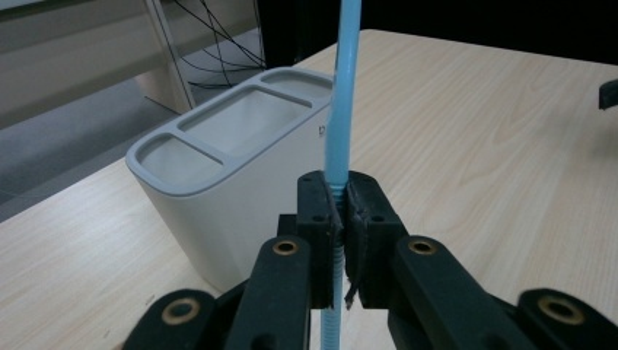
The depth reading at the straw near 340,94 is 9.1 cm.
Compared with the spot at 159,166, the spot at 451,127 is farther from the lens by 16.6 cm.
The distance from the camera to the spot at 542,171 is 30.8 cm.
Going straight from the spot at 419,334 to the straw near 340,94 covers 6.4 cm.
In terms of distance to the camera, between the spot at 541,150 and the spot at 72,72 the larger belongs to the spot at 72,72.
